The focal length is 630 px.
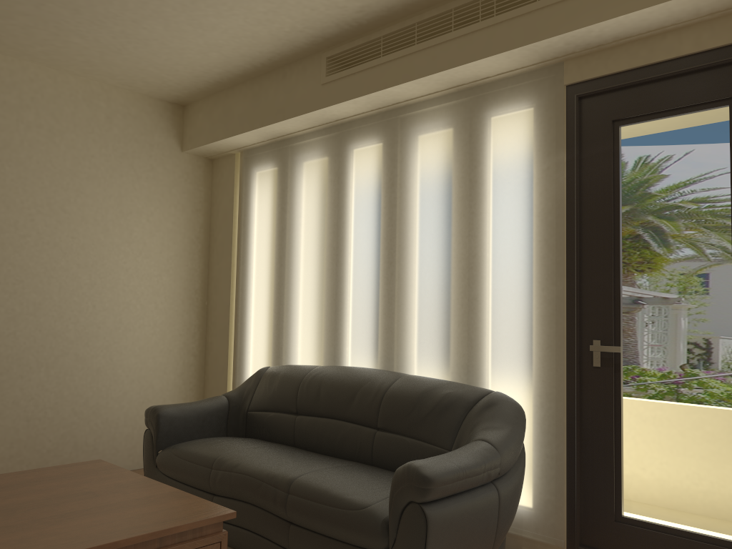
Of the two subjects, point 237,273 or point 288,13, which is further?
point 237,273

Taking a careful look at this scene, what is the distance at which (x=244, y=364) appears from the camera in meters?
5.06

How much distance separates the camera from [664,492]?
2.92 metres

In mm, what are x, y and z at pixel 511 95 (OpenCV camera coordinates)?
(808, -995, 3522)

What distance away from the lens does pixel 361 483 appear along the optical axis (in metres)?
2.95

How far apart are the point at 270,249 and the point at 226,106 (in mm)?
1172

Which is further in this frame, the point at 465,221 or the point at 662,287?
the point at 465,221

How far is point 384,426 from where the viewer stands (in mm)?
3440

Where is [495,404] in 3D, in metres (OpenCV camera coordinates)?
(0.65, 0.65, 3.16)

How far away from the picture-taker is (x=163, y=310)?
522 centimetres

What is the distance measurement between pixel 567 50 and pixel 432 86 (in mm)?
828

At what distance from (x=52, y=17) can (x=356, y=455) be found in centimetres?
317

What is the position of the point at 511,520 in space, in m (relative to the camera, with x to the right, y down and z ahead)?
(0.68, 1.15, 2.98)

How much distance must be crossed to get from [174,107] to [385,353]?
2.90 meters

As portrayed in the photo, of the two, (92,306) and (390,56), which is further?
(92,306)

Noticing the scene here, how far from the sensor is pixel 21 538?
2093mm

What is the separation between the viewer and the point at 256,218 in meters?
5.07

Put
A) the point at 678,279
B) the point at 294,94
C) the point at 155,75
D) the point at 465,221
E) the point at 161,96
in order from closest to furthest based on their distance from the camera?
the point at 678,279 → the point at 465,221 → the point at 294,94 → the point at 155,75 → the point at 161,96

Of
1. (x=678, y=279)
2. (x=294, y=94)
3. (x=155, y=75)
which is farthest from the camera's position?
(x=155, y=75)

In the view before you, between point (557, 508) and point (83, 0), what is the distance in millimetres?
3775

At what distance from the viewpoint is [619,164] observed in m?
3.14

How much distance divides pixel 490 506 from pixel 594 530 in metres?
0.68

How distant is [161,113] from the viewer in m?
5.26
